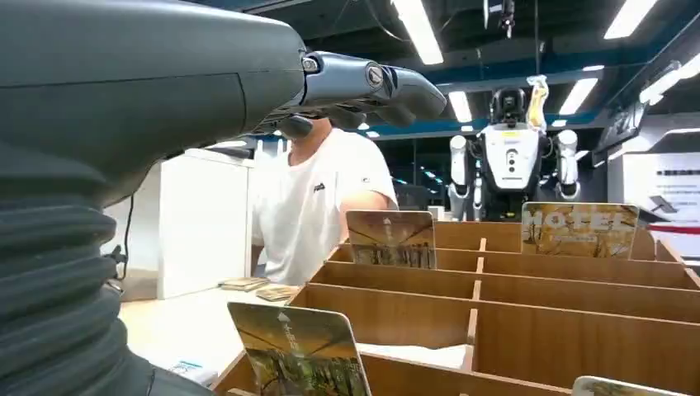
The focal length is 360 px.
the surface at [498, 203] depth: 2.17 metres
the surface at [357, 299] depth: 0.22 metres
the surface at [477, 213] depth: 2.20 metres
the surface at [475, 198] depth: 2.21 metres
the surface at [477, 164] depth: 2.24 metres
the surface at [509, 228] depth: 0.26 metres
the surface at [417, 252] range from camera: 0.23 metres
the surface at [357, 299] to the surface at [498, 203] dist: 2.15 metres
